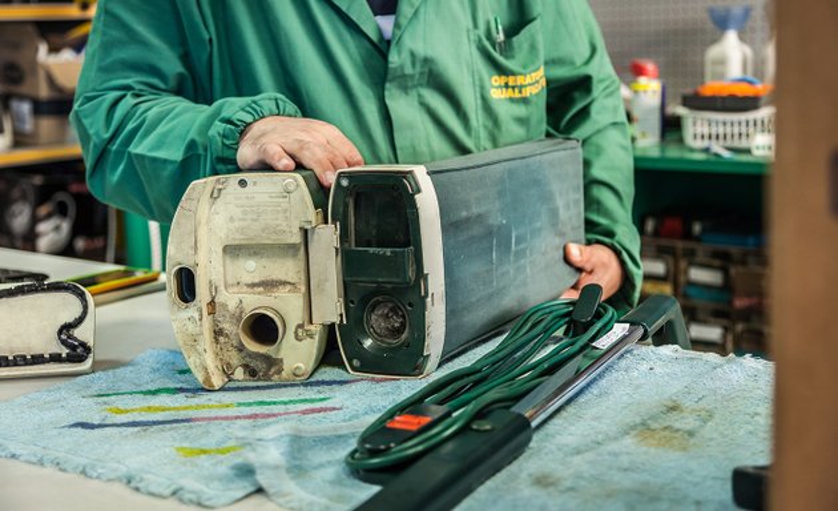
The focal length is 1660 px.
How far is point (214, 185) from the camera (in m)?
1.563
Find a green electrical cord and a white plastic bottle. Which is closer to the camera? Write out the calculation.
Green electrical cord: at (488, 379), depth ≈ 148.1 cm
White plastic bottle: at (647, 103), depth ≈ 324.0 cm
Compare the depths: 148.1 < 324.0
Closer to the camera: green electrical cord
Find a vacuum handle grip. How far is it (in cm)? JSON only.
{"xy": [660, 321], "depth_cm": 168.7}
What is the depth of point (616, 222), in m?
2.051
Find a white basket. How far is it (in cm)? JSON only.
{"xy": [724, 127], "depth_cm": 308.8}
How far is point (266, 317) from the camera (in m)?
1.613
